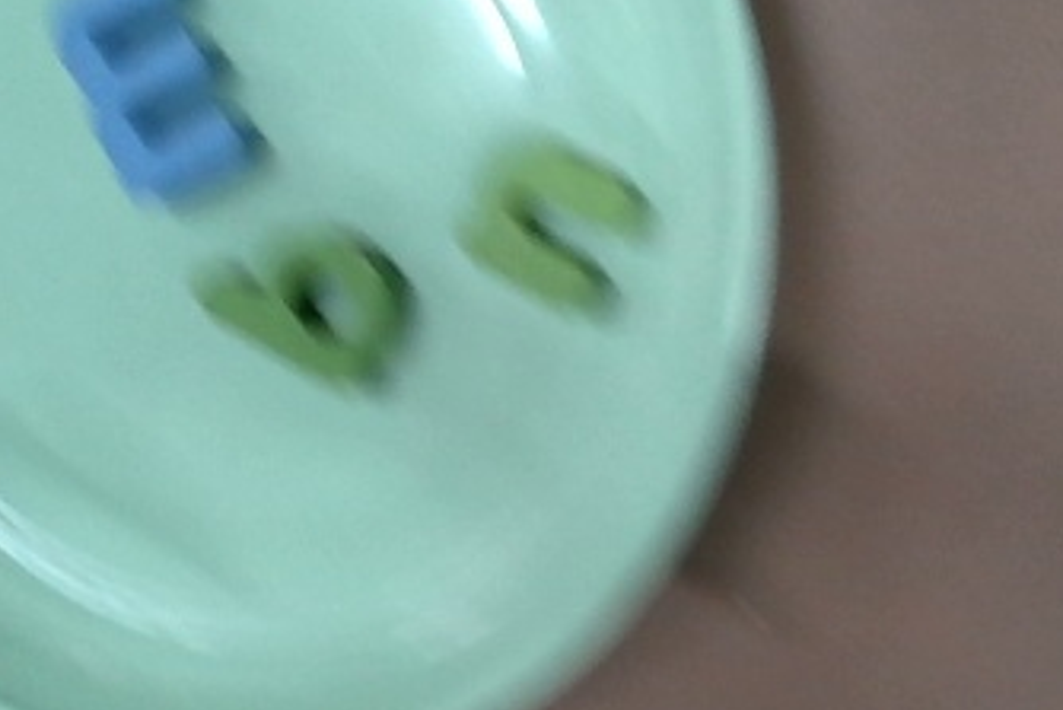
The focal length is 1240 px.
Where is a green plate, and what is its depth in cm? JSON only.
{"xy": [198, 568], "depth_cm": 22.7}
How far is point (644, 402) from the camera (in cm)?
19.8
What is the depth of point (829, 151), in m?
0.20
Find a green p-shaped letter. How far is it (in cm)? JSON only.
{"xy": [332, 307], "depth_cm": 21.2}
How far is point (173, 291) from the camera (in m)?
0.22
